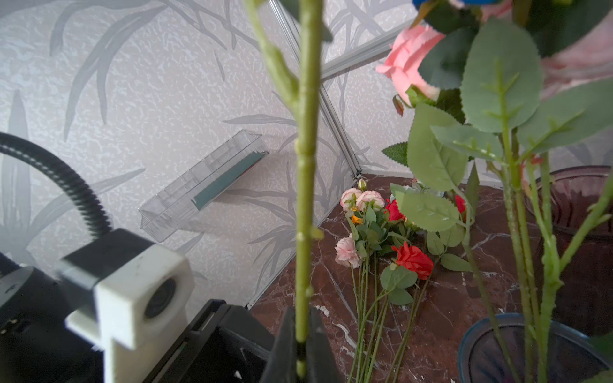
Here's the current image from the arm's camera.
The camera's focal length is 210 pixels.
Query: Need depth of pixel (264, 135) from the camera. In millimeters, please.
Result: 717mm
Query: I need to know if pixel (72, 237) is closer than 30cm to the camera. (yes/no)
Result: no
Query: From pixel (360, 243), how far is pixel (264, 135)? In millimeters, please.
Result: 437mm
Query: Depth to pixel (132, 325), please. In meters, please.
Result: 0.087m
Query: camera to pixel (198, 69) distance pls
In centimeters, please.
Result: 58.8cm
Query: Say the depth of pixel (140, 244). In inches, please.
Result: 4.2in
